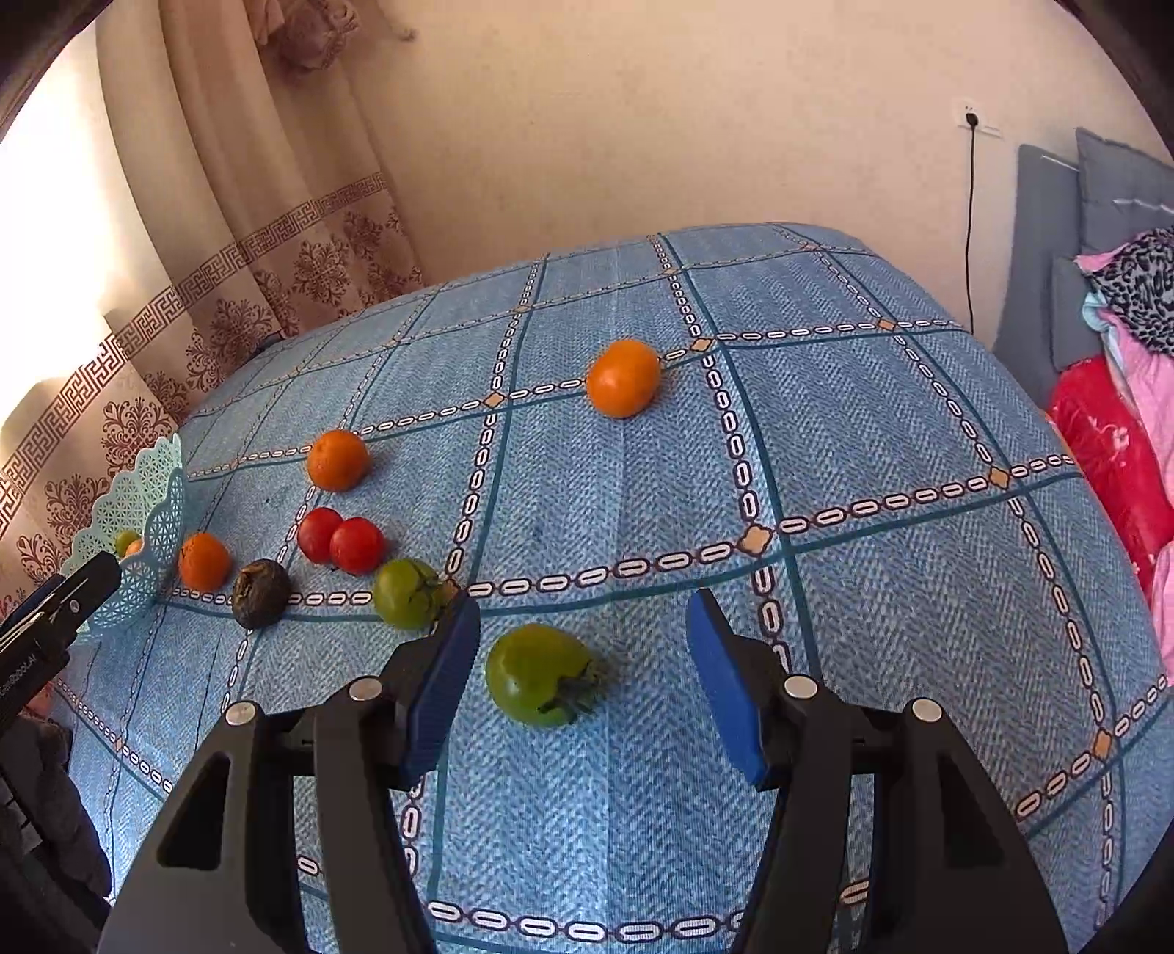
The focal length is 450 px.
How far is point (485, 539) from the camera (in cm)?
19.8
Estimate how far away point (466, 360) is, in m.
0.31
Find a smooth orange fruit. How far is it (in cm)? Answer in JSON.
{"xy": [625, 376], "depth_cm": 20.9}
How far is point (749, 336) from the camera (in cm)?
24.0
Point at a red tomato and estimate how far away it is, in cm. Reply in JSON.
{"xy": [320, 525], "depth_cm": 20.1}
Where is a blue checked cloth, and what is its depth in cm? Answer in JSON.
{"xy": [833, 459], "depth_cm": 17.1}
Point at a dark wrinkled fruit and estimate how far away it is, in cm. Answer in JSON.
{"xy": [263, 588], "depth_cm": 18.4}
